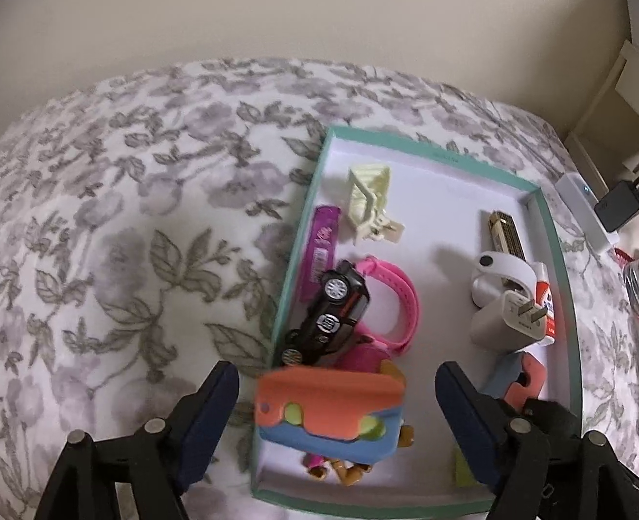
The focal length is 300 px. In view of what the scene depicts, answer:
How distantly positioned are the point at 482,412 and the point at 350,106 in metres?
0.35

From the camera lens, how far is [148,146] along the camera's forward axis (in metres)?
0.28

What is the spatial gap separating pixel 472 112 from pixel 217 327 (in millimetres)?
443

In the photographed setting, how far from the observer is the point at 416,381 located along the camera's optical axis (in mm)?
178

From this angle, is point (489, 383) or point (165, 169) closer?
point (489, 383)

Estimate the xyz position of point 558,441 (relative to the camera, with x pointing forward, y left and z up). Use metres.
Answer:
(0.054, -0.070, -0.052)

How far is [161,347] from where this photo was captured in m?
0.18

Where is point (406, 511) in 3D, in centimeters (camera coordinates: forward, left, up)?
(12.0, -4.8, -14.2)

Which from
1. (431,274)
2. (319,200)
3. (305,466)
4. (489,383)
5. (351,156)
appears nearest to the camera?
(305,466)

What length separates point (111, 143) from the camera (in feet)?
0.96

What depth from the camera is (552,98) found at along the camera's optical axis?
38.4 cm

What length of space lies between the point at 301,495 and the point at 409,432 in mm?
77

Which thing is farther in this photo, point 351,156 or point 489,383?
point 351,156

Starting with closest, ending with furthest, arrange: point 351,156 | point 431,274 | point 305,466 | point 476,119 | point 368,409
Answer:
point 368,409 → point 305,466 → point 431,274 → point 351,156 → point 476,119

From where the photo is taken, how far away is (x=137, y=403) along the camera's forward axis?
159mm

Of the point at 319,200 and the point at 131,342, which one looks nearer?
the point at 131,342

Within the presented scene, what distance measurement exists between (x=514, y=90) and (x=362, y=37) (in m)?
0.29

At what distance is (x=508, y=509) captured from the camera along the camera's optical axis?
3.6 centimetres

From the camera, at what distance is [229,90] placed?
34.6 cm

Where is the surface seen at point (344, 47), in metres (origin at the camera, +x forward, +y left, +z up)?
(0.395, -0.034, 0.346)

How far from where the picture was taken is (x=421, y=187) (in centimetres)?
26.6

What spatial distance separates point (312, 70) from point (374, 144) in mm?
217

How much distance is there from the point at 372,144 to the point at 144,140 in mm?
262
